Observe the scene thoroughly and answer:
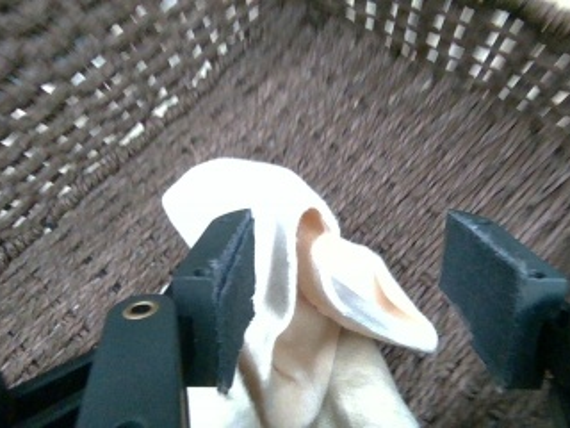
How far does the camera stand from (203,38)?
0.21 metres

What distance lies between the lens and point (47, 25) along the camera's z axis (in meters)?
0.15

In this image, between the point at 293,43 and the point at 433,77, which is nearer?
the point at 433,77

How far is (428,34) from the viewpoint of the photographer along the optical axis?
17.6 centimetres

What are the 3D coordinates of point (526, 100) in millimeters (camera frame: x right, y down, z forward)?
(108, -51, 164)

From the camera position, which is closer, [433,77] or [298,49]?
[433,77]

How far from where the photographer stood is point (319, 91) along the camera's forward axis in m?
0.21

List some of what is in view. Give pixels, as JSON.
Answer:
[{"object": "cream cloth", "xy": [312, 295]}]

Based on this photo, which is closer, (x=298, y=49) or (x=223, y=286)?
(x=223, y=286)

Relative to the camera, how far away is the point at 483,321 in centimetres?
8.1

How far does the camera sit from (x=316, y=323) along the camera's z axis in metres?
0.15

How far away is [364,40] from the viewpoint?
20.9cm

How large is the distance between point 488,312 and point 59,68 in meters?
0.18

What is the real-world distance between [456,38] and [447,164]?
5.6 cm

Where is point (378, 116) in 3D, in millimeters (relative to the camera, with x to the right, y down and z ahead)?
(49, -50, 197)

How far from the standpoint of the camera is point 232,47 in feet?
0.73

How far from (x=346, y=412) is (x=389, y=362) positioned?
0.102ft

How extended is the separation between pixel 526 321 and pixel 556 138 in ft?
0.46
